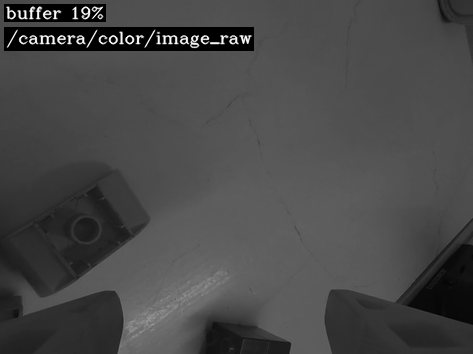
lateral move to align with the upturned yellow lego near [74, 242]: 7 cm left
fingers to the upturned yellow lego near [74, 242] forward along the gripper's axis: 5 cm
